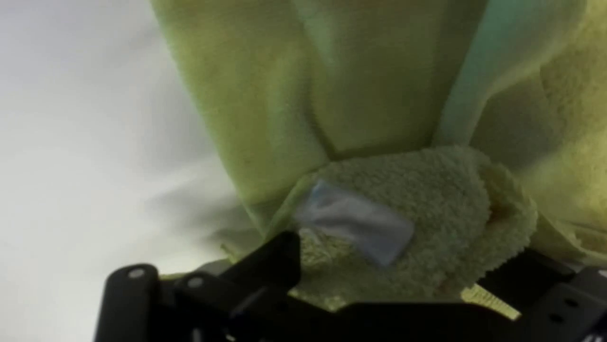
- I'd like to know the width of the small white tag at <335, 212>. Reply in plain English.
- About 0.017 meters across.
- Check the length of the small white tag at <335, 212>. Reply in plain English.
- Looks like 0.040 meters.
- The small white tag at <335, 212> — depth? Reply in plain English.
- Roughly 0.132 meters from the viewpoint.
